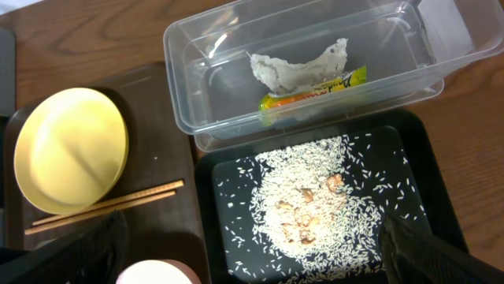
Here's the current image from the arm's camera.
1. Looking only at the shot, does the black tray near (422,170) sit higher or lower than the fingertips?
higher
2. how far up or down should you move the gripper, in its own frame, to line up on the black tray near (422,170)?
82 mm down
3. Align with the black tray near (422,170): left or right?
right
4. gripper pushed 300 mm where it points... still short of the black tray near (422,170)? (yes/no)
no
